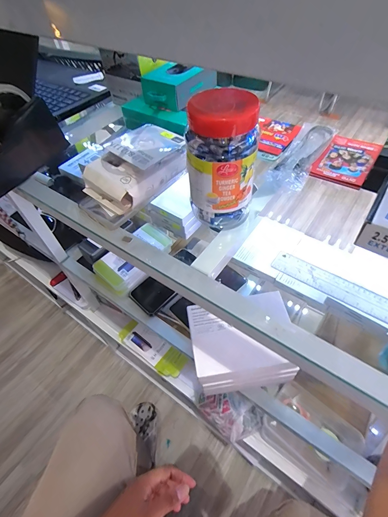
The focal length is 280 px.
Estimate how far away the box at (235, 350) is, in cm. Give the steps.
Endpoints: (190, 339), (290, 322)
Real size ≈ 16.0 cm
Size in the image = √((290 − 190)² + (339 − 322)²) = 101 px
Depth = focal length × real size ÷ size in the image = 280 × 16.0 ÷ 101 = 44.4 cm
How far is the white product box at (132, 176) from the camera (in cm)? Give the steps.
Endpoints: (84, 211), (175, 133)
Real size ≈ 16.7 cm
Size in the image = √((175 − 84)² + (211 − 133)²) = 120 px
Depth = focal length × real size ÷ size in the image = 280 × 16.7 ÷ 120 = 39.0 cm
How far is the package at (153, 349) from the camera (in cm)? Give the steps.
Endpoints: (122, 328), (181, 371)
Real size ≈ 19.5 cm
Size in the image = √((181 − 122)² + (371 − 328)²) = 73 px
Depth = focal length × real size ÷ size in the image = 280 × 19.5 ÷ 73 = 74.8 cm
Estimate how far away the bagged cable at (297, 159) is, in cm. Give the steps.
Endpoints: (317, 124), (274, 193)
Real size ≈ 12.0 cm
Size in the image = √((317 − 274)² + (193 − 124)²) = 81 px
Depth = focal length × real size ÷ size in the image = 280 × 12.0 ÷ 81 = 41.5 cm
